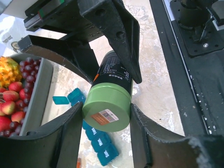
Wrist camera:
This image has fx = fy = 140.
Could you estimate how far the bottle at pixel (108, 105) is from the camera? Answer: 12.3 centimetres
